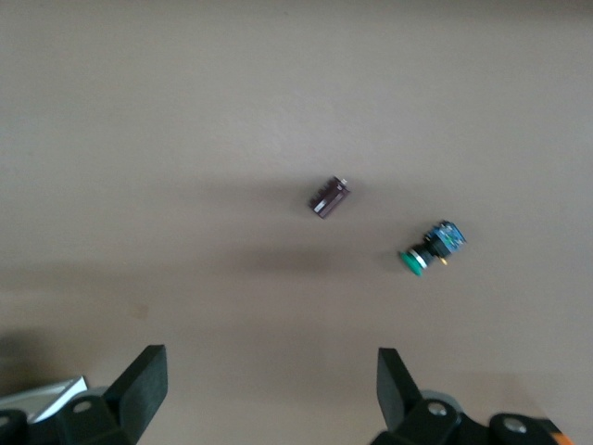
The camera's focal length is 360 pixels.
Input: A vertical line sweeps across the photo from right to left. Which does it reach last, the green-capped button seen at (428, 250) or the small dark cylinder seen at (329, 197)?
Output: the small dark cylinder
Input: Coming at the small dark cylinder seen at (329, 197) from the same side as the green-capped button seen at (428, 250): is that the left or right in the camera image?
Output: right
